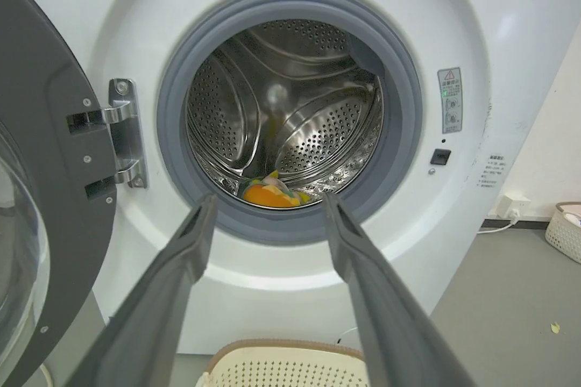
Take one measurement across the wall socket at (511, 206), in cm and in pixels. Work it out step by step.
Actual size: about 10.7 cm
Endpoints: (505, 218), (519, 194)
Size in pixels = sqrt((519 - 505)^2 + (218 - 194)^2) = 28 px
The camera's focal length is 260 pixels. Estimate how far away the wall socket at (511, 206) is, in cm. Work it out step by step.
Distance from the camera = focal length * actual size / size in pixels = 260 * 10.7 / 28 = 99.4 cm
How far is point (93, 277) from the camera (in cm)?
31.7
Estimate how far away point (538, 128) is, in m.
0.88
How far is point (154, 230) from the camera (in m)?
0.40
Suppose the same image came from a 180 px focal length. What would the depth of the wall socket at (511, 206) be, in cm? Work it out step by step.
Distance from the camera = focal length * actual size / size in pixels = 180 * 10.7 / 28 = 68.8 cm
